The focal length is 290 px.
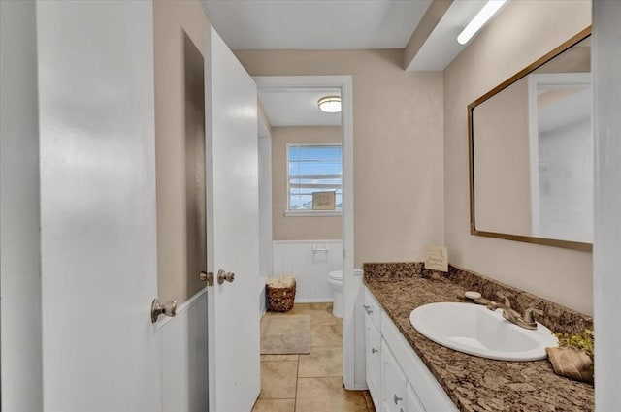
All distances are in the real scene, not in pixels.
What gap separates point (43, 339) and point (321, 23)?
6.12 ft

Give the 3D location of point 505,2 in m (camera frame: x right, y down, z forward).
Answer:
(0.82, -0.86, 1.21)

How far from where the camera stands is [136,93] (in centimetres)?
74

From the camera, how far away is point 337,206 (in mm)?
3836

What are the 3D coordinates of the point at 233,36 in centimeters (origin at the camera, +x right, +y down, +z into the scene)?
(-49, -108, 183)

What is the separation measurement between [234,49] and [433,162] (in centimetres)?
158

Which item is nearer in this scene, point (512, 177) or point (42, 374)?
point (42, 374)

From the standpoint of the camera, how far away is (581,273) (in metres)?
1.01

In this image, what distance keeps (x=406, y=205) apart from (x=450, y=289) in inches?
24.4

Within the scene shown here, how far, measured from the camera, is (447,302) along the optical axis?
1355 millimetres

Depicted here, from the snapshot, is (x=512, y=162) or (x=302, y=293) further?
(x=302, y=293)

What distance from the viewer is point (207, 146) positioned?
4.14 ft

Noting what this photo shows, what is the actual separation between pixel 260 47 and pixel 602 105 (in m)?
2.03

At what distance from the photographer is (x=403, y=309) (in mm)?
1297

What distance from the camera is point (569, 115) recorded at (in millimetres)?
1041

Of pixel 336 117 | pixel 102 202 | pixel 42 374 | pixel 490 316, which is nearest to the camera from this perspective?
pixel 42 374

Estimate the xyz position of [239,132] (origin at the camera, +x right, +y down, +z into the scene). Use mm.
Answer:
(-393, -407, 1582)

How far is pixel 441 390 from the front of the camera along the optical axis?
0.82 meters

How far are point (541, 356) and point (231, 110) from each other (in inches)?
62.4

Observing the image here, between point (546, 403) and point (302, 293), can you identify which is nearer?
point (546, 403)

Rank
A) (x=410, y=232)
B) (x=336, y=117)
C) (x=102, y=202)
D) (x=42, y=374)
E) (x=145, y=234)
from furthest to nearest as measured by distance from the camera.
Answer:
(x=336, y=117) > (x=410, y=232) > (x=145, y=234) > (x=102, y=202) > (x=42, y=374)

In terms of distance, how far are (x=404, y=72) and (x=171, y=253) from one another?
1844mm

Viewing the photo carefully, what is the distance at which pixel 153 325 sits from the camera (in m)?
0.82
